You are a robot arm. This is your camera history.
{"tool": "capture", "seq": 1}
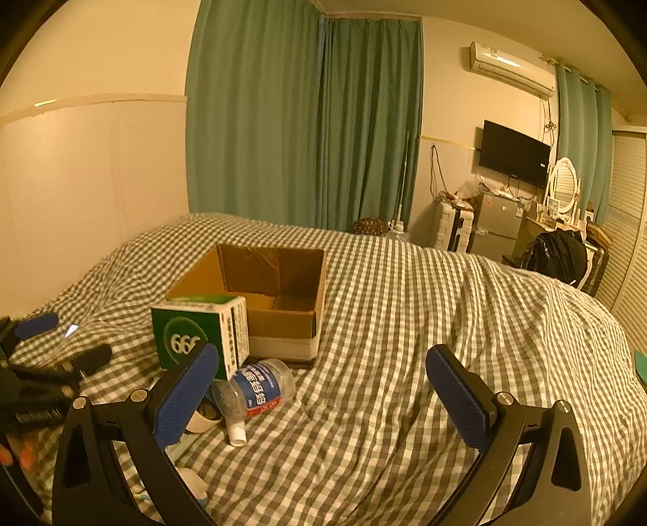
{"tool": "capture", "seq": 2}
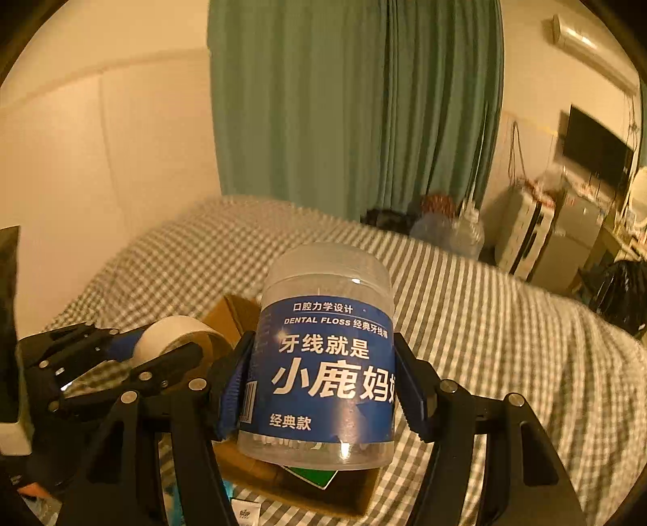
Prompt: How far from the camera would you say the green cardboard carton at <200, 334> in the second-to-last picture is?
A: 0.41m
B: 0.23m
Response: B

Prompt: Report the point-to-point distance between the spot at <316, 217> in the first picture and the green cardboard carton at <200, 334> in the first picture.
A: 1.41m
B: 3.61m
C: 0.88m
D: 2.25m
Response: D

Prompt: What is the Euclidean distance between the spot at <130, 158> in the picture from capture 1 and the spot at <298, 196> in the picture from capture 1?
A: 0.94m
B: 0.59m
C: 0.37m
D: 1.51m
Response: D

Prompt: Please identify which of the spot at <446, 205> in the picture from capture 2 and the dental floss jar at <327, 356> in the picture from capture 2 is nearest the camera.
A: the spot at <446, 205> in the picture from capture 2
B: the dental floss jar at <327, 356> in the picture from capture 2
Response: B

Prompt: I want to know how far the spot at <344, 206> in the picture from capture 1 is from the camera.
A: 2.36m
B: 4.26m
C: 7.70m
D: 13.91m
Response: A

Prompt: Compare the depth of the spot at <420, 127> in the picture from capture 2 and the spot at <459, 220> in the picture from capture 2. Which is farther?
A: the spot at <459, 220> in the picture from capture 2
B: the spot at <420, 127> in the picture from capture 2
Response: B

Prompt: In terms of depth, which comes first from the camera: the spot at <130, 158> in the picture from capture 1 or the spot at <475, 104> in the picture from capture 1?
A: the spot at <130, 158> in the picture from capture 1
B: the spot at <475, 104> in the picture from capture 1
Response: A

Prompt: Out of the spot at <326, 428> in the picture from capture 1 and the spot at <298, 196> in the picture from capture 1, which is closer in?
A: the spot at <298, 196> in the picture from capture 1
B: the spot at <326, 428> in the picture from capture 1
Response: B

